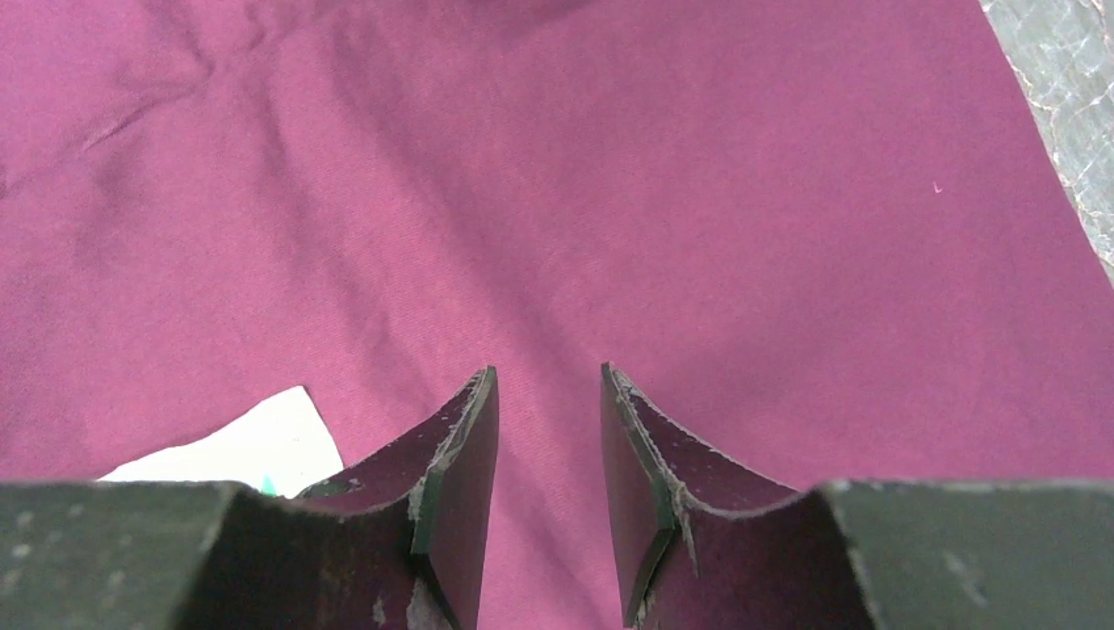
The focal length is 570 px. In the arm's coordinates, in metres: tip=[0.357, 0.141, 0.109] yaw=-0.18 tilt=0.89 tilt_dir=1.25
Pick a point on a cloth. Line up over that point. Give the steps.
Cloth: at (354, 197)
Where the gripper would land: (511, 353)
Error right in the image ≈ -0.065 m
Error up in the image ≈ 0.065 m
Image right, in the arm's axes = (cos(yaw), sin(yaw)) = (cos(-0.18), sin(-0.18)) = (0.984, -0.179)
Image up, in the arm's axes = (-sin(yaw), cos(yaw)) = (0.179, 0.984)
Move = error right × image right + error up × image up = -0.065 × (0.984, -0.179) + 0.065 × (0.179, 0.984) = (-0.052, 0.076) m
New position = tip + move = (0.357, 0.141) + (-0.052, 0.076) = (0.305, 0.217) m
Length of the move = √((-0.052)² + 0.076²) = 0.092 m
Lined up before the move (within 0.02 m)? 0.092 ≥ 0.02, so no
